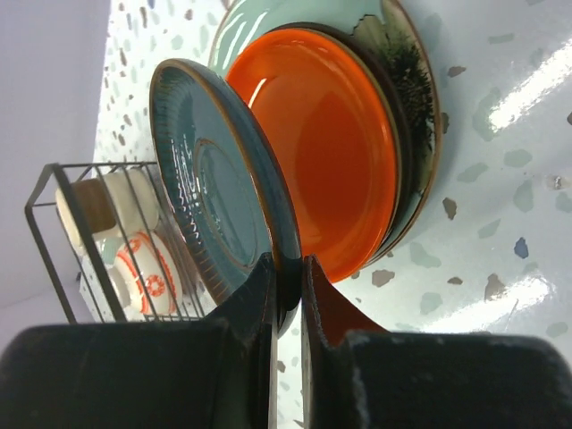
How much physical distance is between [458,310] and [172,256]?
319 millimetres

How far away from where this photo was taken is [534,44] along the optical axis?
153 mm

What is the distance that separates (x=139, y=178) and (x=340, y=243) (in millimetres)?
278

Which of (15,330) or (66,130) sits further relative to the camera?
(15,330)

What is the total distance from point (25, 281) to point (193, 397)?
1006 mm

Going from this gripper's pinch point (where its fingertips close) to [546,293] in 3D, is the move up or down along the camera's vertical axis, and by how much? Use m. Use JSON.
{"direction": "down", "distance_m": 0.020}

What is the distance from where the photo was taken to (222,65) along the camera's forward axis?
10.42 inches

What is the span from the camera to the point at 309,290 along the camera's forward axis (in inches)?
3.99

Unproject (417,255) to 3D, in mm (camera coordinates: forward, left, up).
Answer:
(223, -79, -22)

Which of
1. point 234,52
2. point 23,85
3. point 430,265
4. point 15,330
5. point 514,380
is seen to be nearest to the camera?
point 514,380

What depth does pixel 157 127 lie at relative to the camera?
20.9 centimetres

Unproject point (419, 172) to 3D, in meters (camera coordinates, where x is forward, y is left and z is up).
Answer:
(0.184, -0.066, 0.025)

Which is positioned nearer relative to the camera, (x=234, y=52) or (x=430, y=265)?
(x=430, y=265)

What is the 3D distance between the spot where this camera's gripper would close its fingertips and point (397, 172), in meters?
0.07

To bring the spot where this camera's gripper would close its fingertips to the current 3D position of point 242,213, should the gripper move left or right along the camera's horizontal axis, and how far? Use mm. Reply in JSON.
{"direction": "left", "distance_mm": 26}

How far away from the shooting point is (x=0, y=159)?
1.648 feet

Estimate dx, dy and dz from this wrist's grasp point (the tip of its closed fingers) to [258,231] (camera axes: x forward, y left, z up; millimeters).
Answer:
(30, 16, 12)

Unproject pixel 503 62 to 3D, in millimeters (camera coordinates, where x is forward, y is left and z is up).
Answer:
(163, -99, 74)

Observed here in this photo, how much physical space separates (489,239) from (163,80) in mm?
192

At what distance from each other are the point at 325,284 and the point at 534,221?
5.13 inches

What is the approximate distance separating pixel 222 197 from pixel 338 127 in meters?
0.07

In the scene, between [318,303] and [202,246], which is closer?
[318,303]

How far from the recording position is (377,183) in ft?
0.55

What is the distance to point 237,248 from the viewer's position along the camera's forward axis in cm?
20.4

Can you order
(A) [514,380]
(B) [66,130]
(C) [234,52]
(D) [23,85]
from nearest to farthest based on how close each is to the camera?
(A) [514,380] → (C) [234,52] → (D) [23,85] → (B) [66,130]

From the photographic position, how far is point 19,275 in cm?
77.6

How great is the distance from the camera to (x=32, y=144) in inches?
20.17
